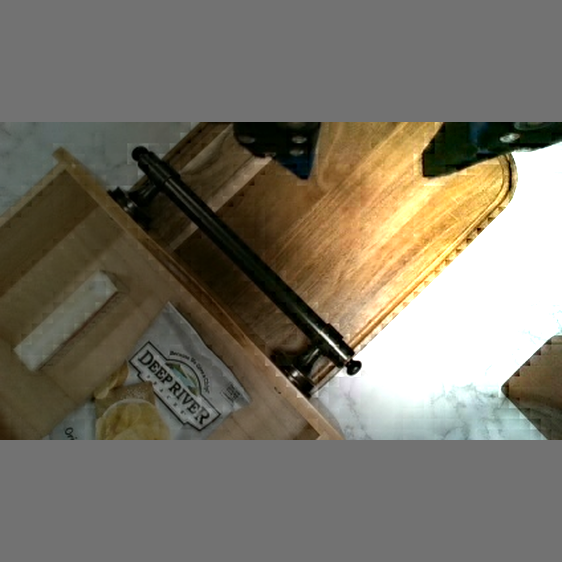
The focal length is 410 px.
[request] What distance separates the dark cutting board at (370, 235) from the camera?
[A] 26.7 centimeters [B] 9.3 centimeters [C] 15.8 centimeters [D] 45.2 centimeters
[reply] D
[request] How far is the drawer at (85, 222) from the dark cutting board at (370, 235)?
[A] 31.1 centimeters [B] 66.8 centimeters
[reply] A
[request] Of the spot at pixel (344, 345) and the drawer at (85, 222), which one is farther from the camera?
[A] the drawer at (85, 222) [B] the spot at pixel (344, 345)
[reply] A
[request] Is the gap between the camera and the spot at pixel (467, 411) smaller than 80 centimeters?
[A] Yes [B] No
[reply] A
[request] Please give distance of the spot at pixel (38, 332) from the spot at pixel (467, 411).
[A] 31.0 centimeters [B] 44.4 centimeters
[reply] B
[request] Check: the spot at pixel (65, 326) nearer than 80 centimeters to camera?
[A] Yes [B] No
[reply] A
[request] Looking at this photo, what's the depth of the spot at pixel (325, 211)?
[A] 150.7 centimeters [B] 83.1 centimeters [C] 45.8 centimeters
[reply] C
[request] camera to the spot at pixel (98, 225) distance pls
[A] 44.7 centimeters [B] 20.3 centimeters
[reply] A
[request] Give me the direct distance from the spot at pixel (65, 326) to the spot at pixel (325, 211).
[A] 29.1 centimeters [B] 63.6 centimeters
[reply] A
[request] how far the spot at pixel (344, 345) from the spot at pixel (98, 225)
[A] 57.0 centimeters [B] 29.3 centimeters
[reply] B
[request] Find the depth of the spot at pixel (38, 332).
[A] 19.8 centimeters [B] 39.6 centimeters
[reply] B
